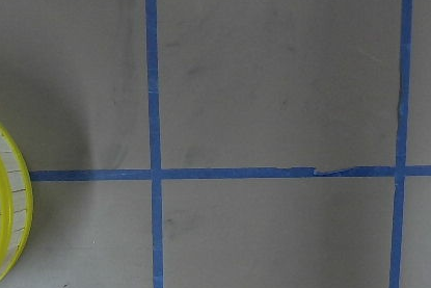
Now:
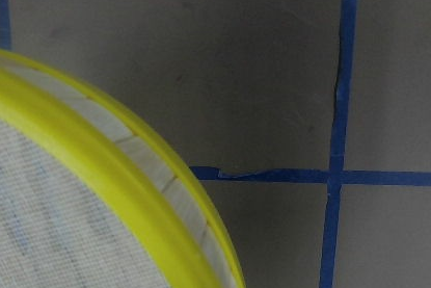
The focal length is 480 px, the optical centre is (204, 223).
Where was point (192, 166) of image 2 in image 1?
[294, 167]
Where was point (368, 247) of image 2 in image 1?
[426, 224]
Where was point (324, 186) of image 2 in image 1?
[392, 178]
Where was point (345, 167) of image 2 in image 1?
[407, 164]
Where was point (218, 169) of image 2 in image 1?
[314, 169]
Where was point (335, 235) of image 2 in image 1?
[402, 215]
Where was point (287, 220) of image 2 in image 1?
[365, 206]
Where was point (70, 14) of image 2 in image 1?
[204, 57]
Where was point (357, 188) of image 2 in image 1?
[416, 179]
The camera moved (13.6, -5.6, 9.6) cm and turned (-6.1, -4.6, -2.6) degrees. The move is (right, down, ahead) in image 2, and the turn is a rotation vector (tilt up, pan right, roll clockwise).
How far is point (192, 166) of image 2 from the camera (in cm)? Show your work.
Same point in image 1: (294, 167)
Lens distortion: small
Corrected for the turn = (294, 167) rotated by (6.1, 4.6, 2.6) degrees = (340, 118)
Parallax in x = 340 − 192 = 148 px
Pixels from centre = 340 − 204 = 136 px
Depth = (focal length × move right − pixels from centre × move ahead) ÷ parallax = (480 × 13.6 − 136 × 9.6) ÷ 148 = (6528 − 1305.6) ÷ 148 = 5222.4 ÷ 148 = 35.3 cm
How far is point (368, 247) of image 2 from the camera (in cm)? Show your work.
Same point in image 1: (426, 224)
Lens distortion: small
Corrected for the turn = (426, 224) rotated by (6.1, 4.6, 2.6) degrees = (477, 183)
Parallax in x = 477 − 368 = 109 px
Pixels from centre = 477 − 204 = 273 px
Depth = (focal length × move right − pixels from centre × move ahead) ÷ parallax = (480 × 13.6 − 273 × 9.6) ÷ 109 = (6528 − 2620.8) ÷ 109 = 3907.2 ÷ 109 = 35.8 cm
